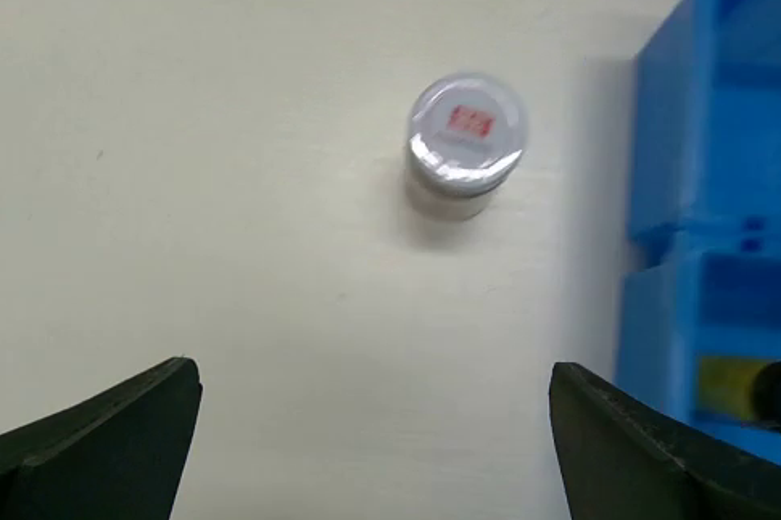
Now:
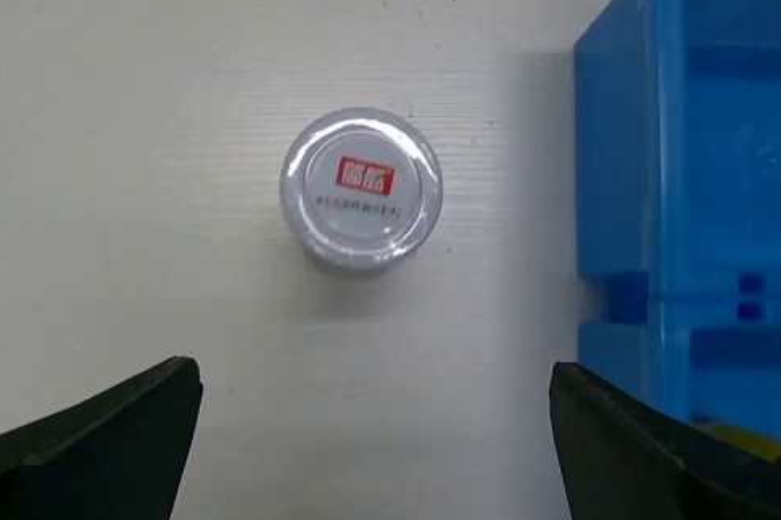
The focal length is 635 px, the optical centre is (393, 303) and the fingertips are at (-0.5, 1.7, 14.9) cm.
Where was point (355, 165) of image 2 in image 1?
[465, 112]
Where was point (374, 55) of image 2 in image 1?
[482, 47]
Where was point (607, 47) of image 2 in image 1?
[659, 53]
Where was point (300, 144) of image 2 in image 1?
[423, 96]
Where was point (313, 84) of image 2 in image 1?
[431, 66]
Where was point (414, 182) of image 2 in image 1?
[508, 128]
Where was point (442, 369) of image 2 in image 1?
[506, 302]
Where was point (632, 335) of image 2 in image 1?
[658, 273]
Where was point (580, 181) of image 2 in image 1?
[633, 160]
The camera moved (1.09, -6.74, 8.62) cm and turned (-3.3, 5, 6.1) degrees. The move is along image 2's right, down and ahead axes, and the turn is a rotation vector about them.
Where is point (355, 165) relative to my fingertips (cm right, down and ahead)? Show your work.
In image 1: (465, 112)
Lens distortion: small
Without the rotation = (465, 112) rotated by (3.3, -5, -6.1) degrees = (387, 69)
Disparity in y = 69 − 165 = -96 px
Pixels from centre = 69 − 303 = -234 px
Depth = (focal length × move down − pixels from centre × move ahead) ÷ disparity = (635 × (-6.74) − (-234) × 8.62) ÷ (-96) = (-4279.9 − (-2017.08)) ÷ (-96) = -2262.82 ÷ (-96) = 23.6 cm
Right of the camera = (x − centre x) × depth ÷ focal length = (355 − 393) × 23.6 ÷ 635 = -1.4 cm
Down from the camera = (y − centre y) × depth ÷ focal length = (165 − 303) × 23.6 ÷ 635 = -5.1 cm
From the fingertips = (right, down, depth) − fingertips = (-1.4, -5.1, 23.6) − (-0.5, 1.7, 14.9) = (-0.9, -6.8, 8.7) cm
Between the fingers? no
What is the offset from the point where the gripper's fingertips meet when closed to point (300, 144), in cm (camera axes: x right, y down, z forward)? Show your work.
In image 1: (423, 96)
Lens distortion: small
Without the rotation = (423, 96) rotated by (3.3, -5, -6.1) degrees = (343, 55)
Disparity in y = 55 − 144 = -89 px
Pixels from centre = 55 − 303 = -248 px
Depth = (focal length × move down − pixels from centre × move ahead) ÷ disparity = (635 × (-6.74) − (-248) × 8.62) ÷ (-89) = (-4279.9 − (-2137.76)) ÷ (-89) = -2142.14 ÷ (-89) = 24.1 cm
Right of the camera = (x − centre x) × depth ÷ focal length = (300 − 393) × 24.1 ÷ 635 = -3.5 cm
Down from the camera = (y − centre y) × depth ÷ focal length = (144 − 303) × 24.1 ÷ 635 = -6.0 cm
From the fingertips = (right, down, depth) − fingertips = (-3.5, -6.0, 24.1) − (-0.5, 1.7, 14.9) = (-3.0, -7.7, 9.2) cm
Between the fingers? no
